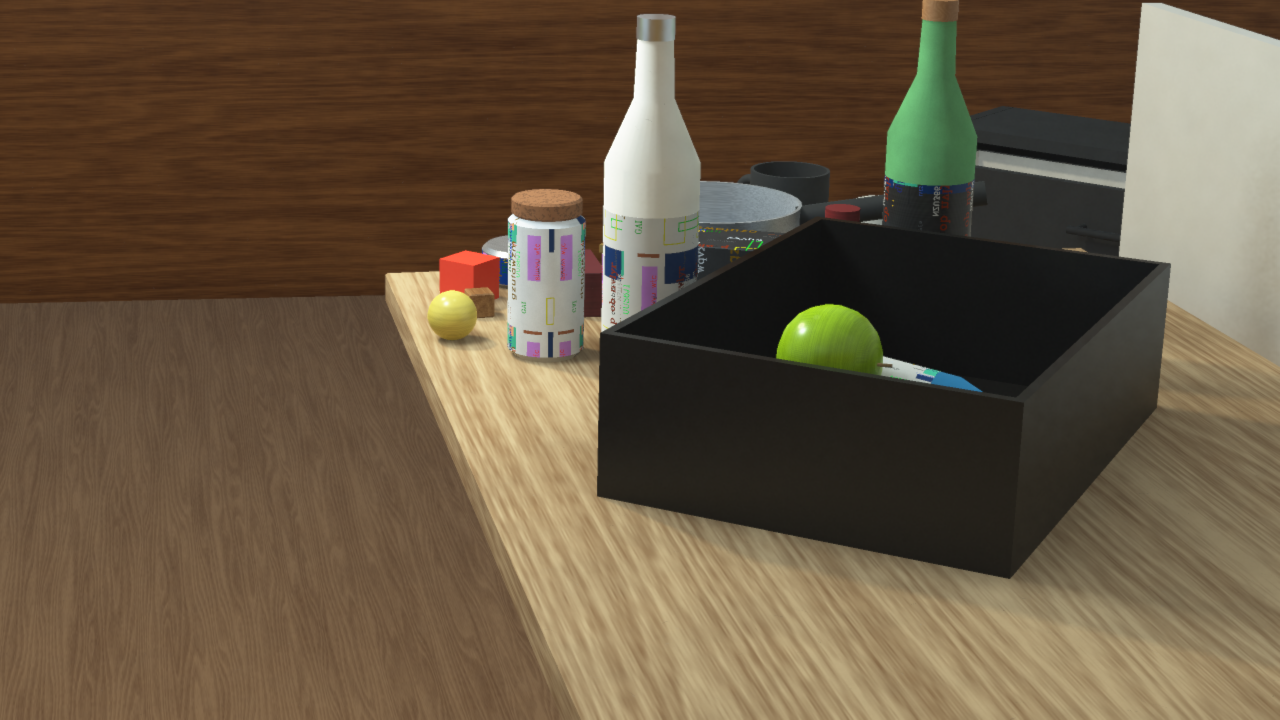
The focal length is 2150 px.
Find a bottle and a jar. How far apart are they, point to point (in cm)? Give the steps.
Bottle: pixel (650, 187), depth ≈ 166.6 cm
Jar: pixel (546, 275), depth ≈ 178.3 cm
Difference in the image plane ≈ 10.6 cm
Depth difference = 178.3 − 166.6 = 11.7 cm
Distance = √(difference in the image plane² + depth difference²) = √(10.6² + 11.7²) = 15.8 cm
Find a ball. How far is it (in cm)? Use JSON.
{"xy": [452, 315], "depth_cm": 184.2}
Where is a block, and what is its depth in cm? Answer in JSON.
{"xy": [469, 272], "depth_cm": 196.1}
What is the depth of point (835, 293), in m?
1.82
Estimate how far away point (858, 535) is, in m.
1.43
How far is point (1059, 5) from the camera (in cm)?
483.9
